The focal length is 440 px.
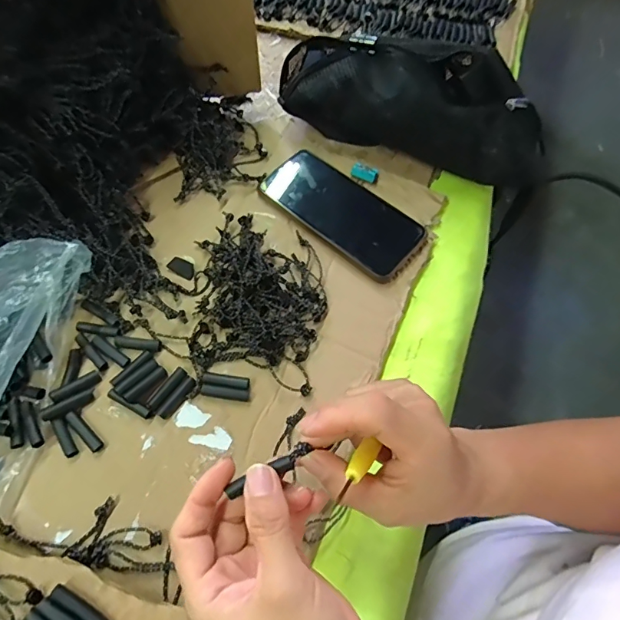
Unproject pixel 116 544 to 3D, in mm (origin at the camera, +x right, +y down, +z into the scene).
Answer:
(-131, 158, 302)

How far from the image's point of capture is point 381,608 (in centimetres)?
31.6

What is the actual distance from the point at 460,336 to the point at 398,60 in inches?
10.33

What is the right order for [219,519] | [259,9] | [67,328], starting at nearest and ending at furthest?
[219,519] < [67,328] < [259,9]

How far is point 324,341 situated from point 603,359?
3.943 feet

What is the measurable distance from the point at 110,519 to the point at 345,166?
376mm

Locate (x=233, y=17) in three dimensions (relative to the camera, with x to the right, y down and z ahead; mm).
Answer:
(-75, -288, 417)

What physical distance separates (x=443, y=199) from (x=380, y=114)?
10.6 centimetres

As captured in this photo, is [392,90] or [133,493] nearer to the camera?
[133,493]

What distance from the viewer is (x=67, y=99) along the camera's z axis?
1.172 feet

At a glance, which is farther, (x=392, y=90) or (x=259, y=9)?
(x=259, y=9)

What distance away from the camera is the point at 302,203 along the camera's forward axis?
43.2 centimetres

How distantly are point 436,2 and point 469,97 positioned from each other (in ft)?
0.931

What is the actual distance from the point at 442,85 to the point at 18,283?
0.407 meters

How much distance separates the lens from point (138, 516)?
312 mm

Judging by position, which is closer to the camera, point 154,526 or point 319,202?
point 154,526

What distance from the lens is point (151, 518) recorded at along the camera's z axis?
0.313m

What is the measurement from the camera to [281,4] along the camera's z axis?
0.582 m

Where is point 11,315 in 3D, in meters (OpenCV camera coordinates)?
(-0.222, 0.004, 0.319)

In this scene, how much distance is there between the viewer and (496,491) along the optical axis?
0.268m

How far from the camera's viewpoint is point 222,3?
1.325ft

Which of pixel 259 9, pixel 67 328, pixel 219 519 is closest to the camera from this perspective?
pixel 219 519

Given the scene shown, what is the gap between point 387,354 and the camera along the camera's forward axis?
385 mm
